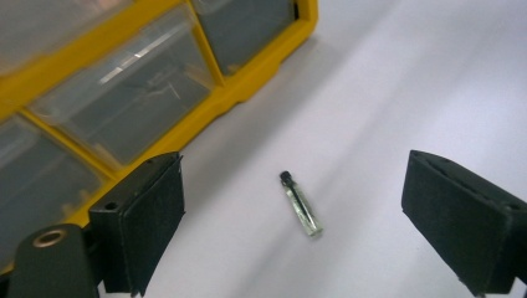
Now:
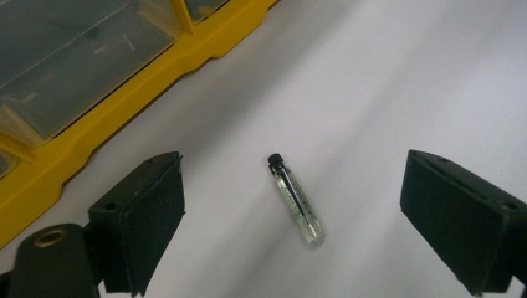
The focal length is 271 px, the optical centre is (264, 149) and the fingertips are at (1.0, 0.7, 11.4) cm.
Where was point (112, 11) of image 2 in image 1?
[166, 74]
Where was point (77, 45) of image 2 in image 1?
[142, 99]
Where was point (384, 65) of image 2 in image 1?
[373, 99]
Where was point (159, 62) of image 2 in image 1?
[199, 108]
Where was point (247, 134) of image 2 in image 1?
[265, 158]
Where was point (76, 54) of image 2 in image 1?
[143, 105]
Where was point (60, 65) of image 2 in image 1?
[133, 113]
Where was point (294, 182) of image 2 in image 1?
[299, 192]
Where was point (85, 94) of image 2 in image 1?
[148, 133]
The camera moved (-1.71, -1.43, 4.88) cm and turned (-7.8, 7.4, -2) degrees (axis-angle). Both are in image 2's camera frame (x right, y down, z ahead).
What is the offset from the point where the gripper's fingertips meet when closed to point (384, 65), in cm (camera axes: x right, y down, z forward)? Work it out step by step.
Same point in image 1: (373, 99)
Lens distortion: small
Without the rotation = (373, 99) rotated by (7.8, -7.4, 2) degrees = (339, 66)
Disparity in x = 339 - 384 = -45 px
Pixels from centre = 339 - 264 = 75 px
Depth = (focal length · move right - pixels from centre · move ahead) / disparity = (271 · (-1.71) - 75 · 4.88) / (-45) = (-463.41 - 366) / (-45) = -829.41 / (-45) = 18.4 cm
Right of the camera ≈ 8.3 cm
Down from the camera ≈ -5.8 cm
Offset = (right, down, depth) - fingertips = (8.3, -5.8, 18.4) - (1.0, 0.7, 11.4) = (7.3, -6.5, 7.0) cm
Between the fingers? no
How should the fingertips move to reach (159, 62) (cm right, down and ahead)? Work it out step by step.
Same point in image 1: (199, 108)
Lens distortion: small
Without the rotation = (199, 108) rotated by (7.8, -7.4, 2) degrees = (160, 64)
Disparity in y = 64 - 62 = 2 px, too small to triangulate
Depth ≈ 17.4 cm
Right of the camera = (x - centre x) · depth / focal length = (159 - 264) · 17.4 / 271 = -6.7 cm
Down from the camera = (y - centre y) · depth / focal length = (62 - 149) · 17.4 / 271 = -5.6 cm
Offset = (right, down, depth) - fingertips = (-6.7, -5.6, 17.4) - (1.0, 0.7, 11.4) = (-7.7, -6.3, 6.0) cm
Between the fingers? no
